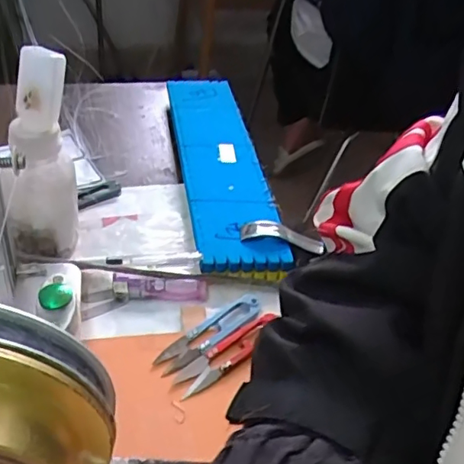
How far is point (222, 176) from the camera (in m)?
0.571
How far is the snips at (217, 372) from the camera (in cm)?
40.0
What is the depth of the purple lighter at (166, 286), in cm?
44.9
